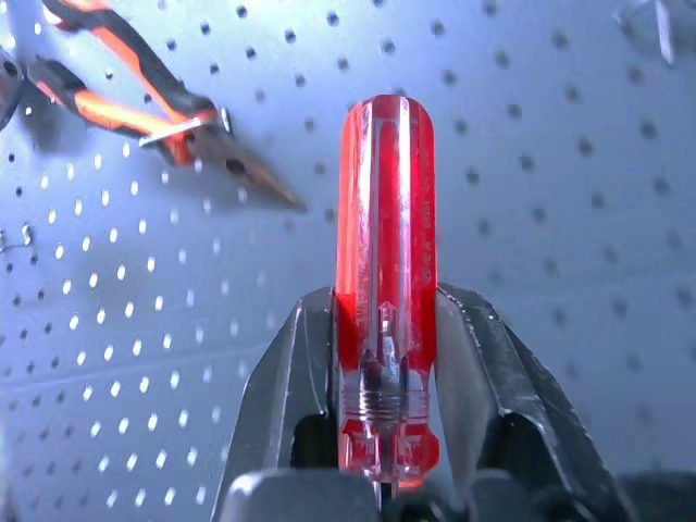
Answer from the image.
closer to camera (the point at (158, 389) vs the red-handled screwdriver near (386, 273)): red-handled screwdriver near (386, 273)
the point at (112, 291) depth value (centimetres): 26
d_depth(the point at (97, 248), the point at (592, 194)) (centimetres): 8
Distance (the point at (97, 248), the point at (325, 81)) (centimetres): 17
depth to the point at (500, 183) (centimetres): 20
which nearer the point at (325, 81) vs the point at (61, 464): point at (325, 81)
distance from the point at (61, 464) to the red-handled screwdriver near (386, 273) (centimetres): 29
